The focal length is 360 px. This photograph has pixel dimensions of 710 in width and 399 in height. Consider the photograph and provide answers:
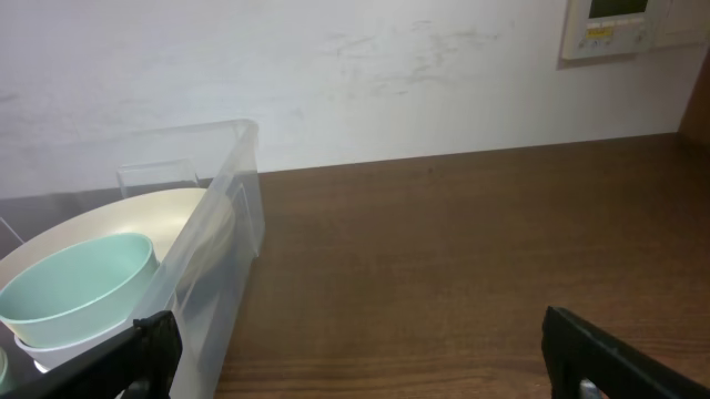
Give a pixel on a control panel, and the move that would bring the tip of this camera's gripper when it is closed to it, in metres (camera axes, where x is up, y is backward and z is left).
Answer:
(605,27), offset (0.277, -0.410, -0.359)

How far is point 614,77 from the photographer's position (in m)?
0.552

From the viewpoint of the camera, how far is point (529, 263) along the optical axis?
36.3cm

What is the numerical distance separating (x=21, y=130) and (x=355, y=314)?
651 mm

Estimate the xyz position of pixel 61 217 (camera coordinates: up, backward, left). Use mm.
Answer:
(-24, -436, 355)

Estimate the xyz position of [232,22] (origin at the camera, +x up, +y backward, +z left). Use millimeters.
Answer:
(254, -517, 173)

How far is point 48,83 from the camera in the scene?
1.828 ft

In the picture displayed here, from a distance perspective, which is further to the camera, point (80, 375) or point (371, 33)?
point (371, 33)

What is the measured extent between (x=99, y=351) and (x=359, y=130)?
551mm

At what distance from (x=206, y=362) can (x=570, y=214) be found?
418 mm

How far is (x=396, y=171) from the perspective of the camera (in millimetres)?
582

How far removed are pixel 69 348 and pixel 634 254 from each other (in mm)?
466

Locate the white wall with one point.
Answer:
[332, 77]

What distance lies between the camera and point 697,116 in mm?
559

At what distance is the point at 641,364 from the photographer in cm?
6.4

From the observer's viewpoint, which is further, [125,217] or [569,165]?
[569,165]

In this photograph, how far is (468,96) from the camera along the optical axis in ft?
1.876

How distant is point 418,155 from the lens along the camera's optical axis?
0.623 m

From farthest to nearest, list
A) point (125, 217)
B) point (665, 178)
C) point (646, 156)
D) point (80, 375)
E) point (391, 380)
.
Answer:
point (646, 156)
point (665, 178)
point (125, 217)
point (391, 380)
point (80, 375)
